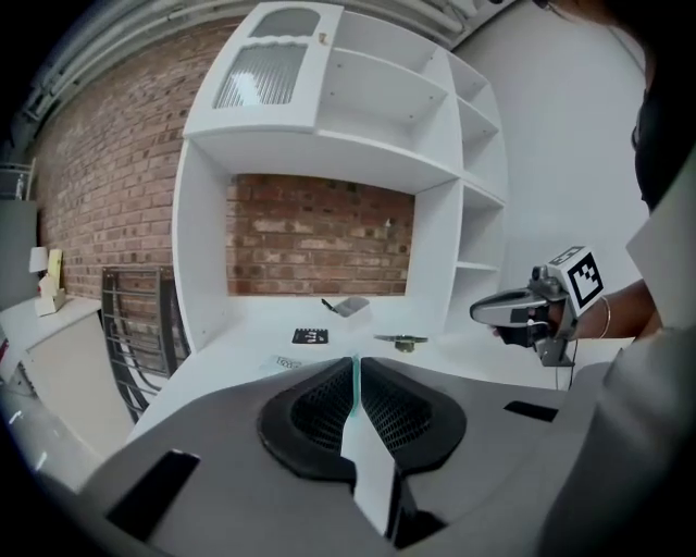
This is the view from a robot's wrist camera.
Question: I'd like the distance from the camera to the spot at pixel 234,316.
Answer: 51.1 cm

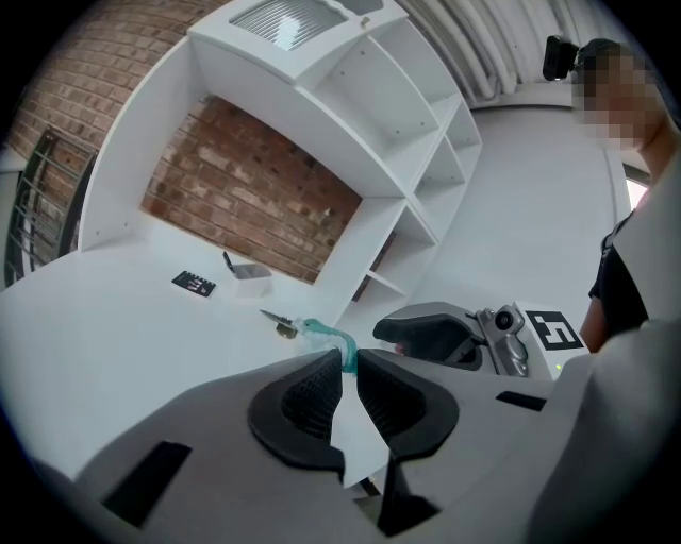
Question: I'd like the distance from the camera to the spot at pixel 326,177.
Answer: 60.8 cm

